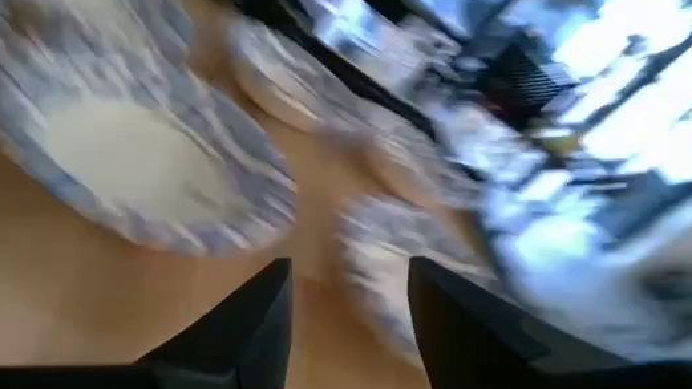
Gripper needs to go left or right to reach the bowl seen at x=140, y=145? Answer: left
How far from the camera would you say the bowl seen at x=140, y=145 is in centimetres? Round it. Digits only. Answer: 29
